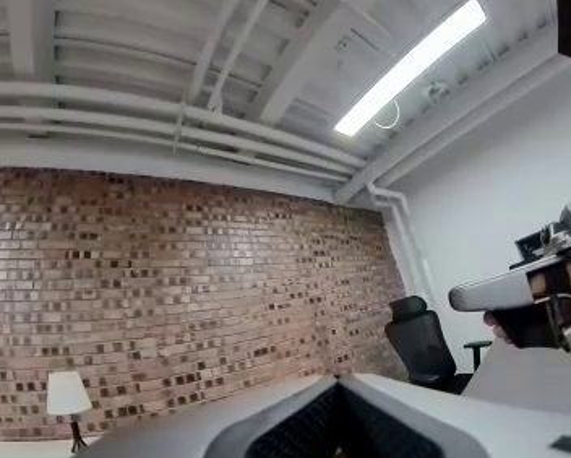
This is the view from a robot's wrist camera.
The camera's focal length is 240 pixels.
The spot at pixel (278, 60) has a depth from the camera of 158 cm.
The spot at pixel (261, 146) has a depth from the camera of 184 cm.
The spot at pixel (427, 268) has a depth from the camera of 214 cm.
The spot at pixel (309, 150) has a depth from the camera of 218 cm.
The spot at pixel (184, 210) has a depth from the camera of 171 cm.
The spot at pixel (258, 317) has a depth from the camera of 165 cm.
